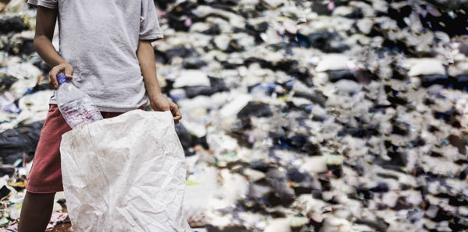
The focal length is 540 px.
Q: The maroon shorts is how far from the camera?
A: 167 centimetres
Q: Work out how far the maroon shorts located at (51, 153) is from the plastic water bottle located at (75, 104).
A: 17 centimetres
Q: please estimate depth for the plastic water bottle located at (75, 104)
A: 165 centimetres
